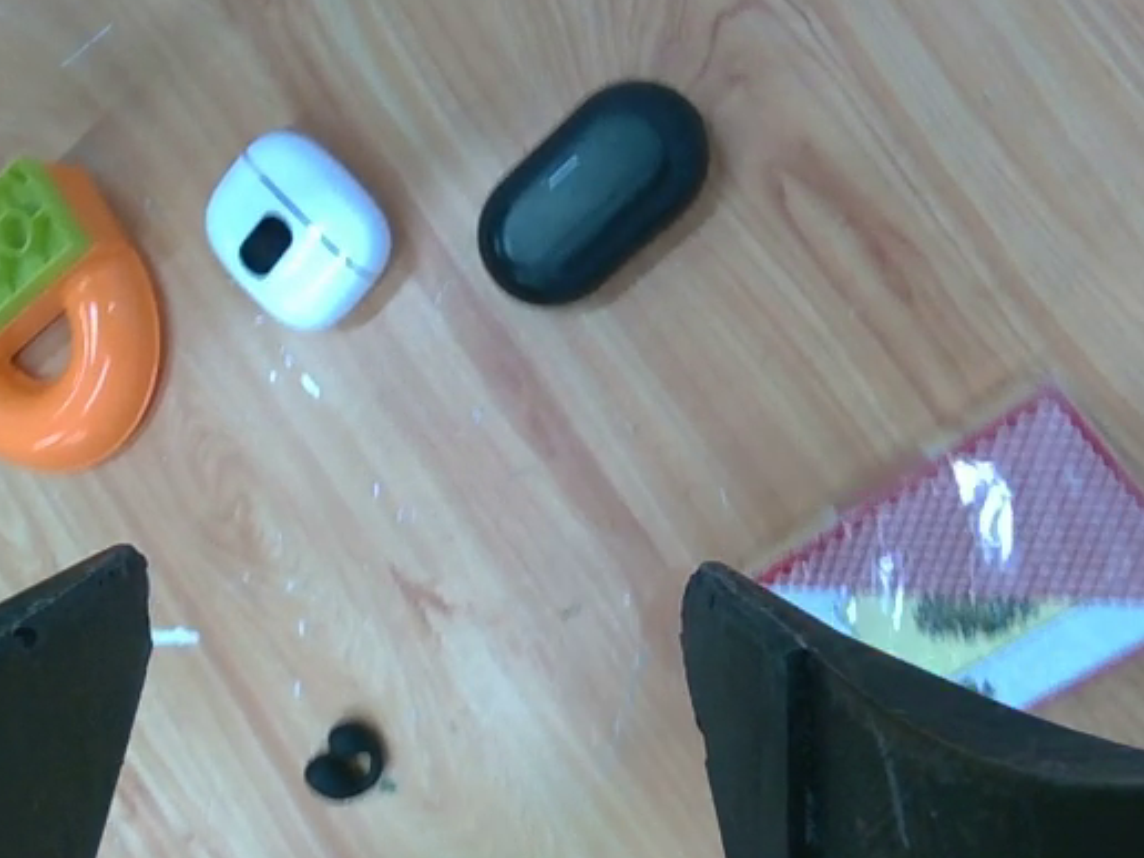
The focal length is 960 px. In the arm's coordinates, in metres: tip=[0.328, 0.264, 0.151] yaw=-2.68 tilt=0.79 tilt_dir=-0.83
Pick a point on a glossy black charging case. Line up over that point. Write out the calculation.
Glossy black charging case: at (608, 182)
Spot straight below the gripper: (559, 461)
Error right in the picture ≈ 0.016 m
Error up in the picture ≈ 0.075 m
Picture right, in the arm's axes = (cos(yaw), sin(yaw)) = (cos(-2.68), sin(-2.68)) = (-0.895, -0.445)
Picture up, in the arm's axes = (-sin(yaw), cos(yaw)) = (0.445, -0.895)
Move = error right × picture right + error up × picture up = 0.016 × (-0.895, -0.445) + 0.075 × (0.445, -0.895) = (0.019, -0.074) m
New position = tip + move = (0.328, 0.264) + (0.019, -0.074) = (0.347, 0.190) m
Distance to move = √(0.019² + (-0.074)²) = 0.076 m
Lined up to begin with (within 0.02 m)? 0.076 ≥ 0.02, so no
